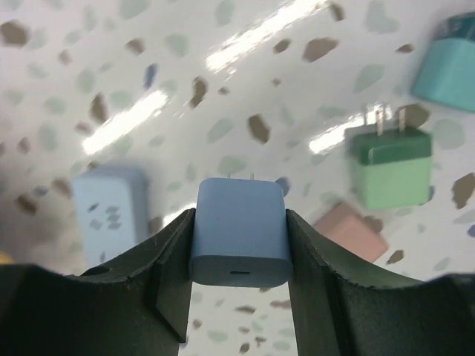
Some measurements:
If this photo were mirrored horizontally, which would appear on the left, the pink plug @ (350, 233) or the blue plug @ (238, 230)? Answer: the pink plug
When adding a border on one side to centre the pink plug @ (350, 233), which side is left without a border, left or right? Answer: left
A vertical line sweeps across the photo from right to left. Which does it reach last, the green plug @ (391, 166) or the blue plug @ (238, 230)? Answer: the blue plug
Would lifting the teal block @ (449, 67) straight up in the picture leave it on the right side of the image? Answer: yes
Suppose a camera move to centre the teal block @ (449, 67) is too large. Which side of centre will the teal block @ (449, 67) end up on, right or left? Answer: left
